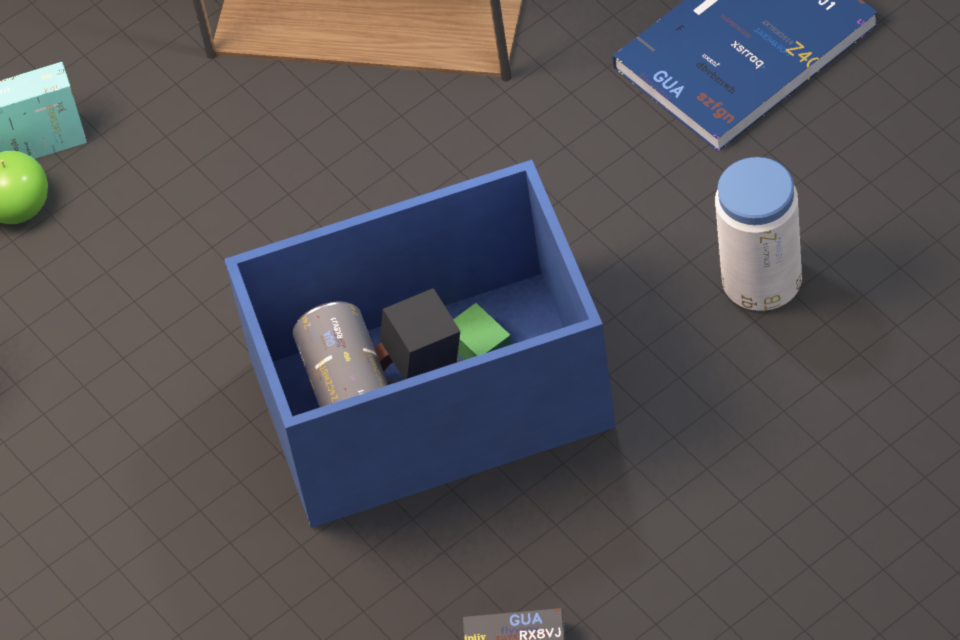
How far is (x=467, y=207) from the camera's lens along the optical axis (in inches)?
141.24

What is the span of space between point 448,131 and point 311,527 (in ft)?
1.546

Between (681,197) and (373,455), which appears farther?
(681,197)

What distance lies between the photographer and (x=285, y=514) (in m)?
3.584

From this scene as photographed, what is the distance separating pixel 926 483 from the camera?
3534 millimetres

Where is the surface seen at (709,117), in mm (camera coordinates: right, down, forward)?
(225, -198, 3773)

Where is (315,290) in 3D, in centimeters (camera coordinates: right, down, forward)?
(-15.4, -2.8, 361.3)

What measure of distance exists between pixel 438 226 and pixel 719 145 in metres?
0.335

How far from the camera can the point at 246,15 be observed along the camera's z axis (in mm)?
3925

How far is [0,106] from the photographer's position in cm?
377.6

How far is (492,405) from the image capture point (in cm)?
351.0

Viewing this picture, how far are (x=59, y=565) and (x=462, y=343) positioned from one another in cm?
43.1

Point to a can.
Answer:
(337, 352)

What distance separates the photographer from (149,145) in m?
3.849

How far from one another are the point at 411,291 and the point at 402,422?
0.703 ft

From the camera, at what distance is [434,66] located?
12.672 feet

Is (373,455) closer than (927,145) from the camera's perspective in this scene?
Yes
